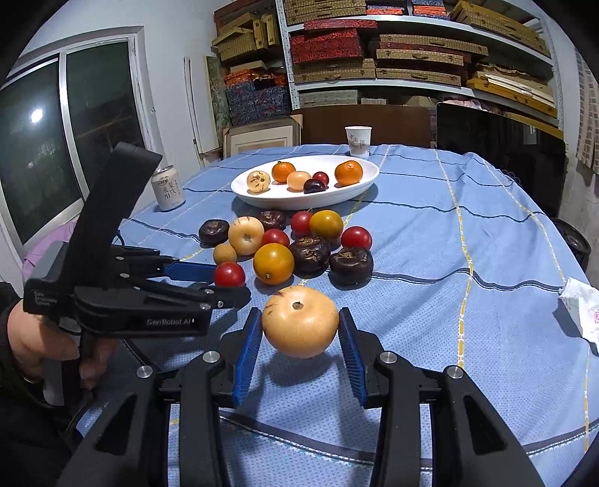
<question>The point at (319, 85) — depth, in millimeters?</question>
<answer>It's 1184 millimeters away.</answer>
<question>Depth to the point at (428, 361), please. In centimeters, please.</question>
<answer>About 12.6 centimeters.</answer>
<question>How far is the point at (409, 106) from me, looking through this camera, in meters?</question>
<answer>About 1.043 meters.</answer>
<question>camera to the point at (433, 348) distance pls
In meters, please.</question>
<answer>I'd say 0.133 meters.</answer>
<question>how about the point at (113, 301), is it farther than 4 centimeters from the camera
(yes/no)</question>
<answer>yes</answer>
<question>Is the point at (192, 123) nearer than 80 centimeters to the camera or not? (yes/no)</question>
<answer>no</answer>
